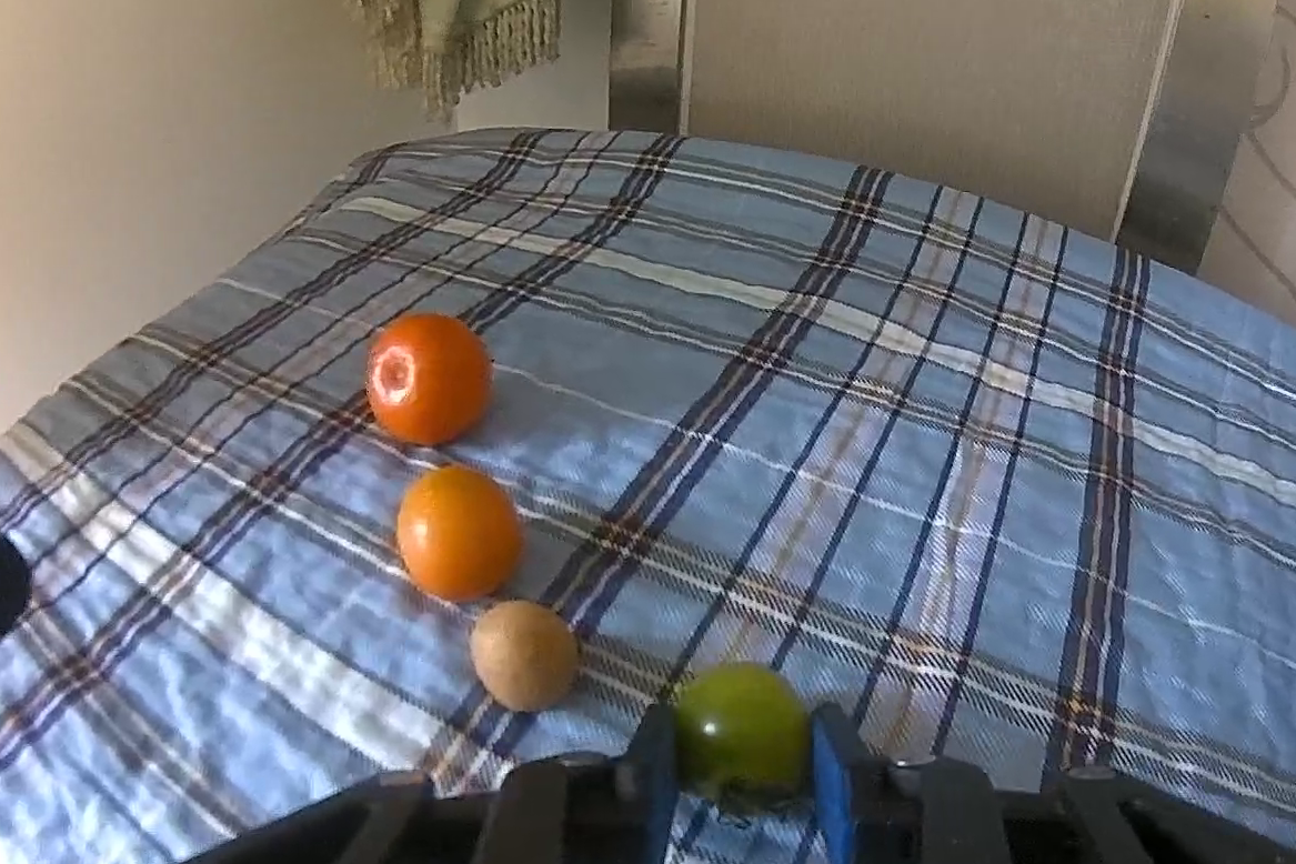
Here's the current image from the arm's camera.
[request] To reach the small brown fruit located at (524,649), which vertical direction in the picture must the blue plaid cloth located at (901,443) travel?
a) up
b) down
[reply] b
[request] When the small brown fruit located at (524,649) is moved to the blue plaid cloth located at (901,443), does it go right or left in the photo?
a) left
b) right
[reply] b
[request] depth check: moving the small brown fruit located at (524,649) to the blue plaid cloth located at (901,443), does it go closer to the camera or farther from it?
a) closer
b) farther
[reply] b
